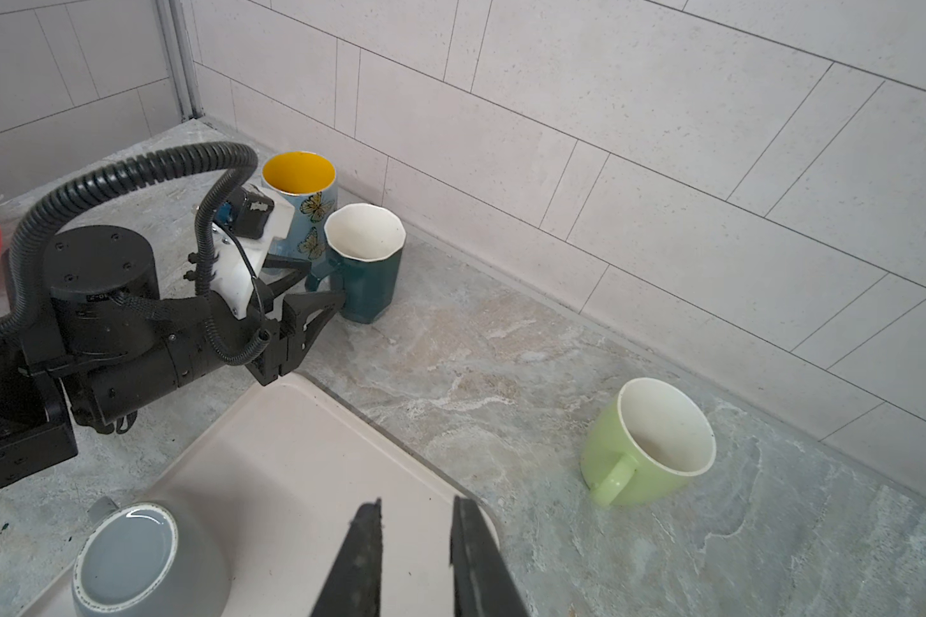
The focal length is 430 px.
To end up at the light green mug at column 661, row 433, should the teal mug at column 363, row 226 be nudged left or right?
A) left B) right
-> B) right
Does 100 millimeters of forward motion overshoot the light green mug at column 661, row 433, in terms of where the gripper's fingertips end up?
A) No B) Yes
-> A) No
